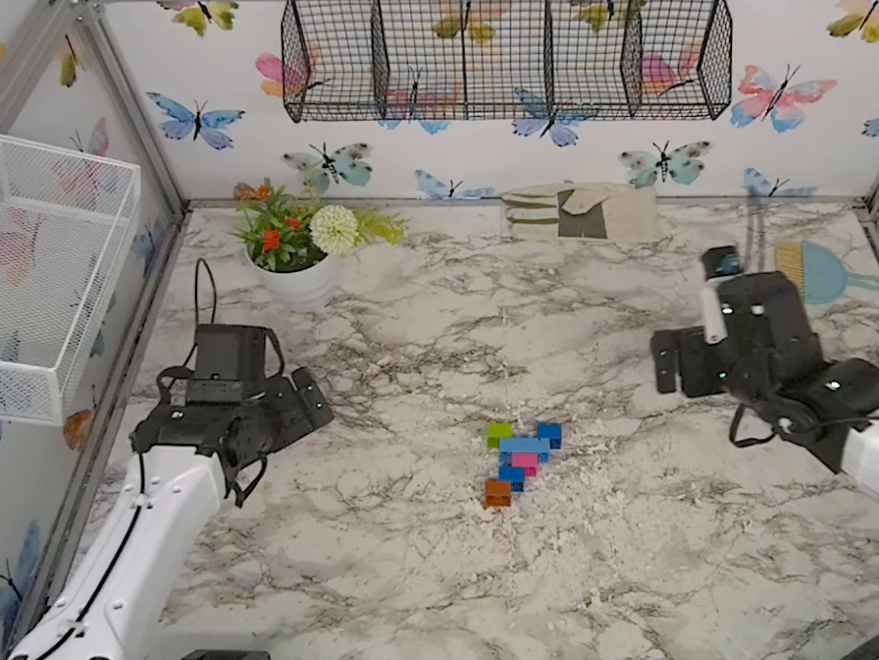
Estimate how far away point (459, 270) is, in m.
1.154
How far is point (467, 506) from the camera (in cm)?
90.9
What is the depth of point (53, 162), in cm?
77.8
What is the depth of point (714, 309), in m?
1.103
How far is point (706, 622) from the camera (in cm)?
82.9
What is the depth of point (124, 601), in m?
0.449
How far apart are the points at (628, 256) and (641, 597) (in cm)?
51.4
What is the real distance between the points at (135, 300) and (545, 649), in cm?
80.8
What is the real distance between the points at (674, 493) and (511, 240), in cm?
46.5
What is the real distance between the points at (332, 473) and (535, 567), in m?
0.279
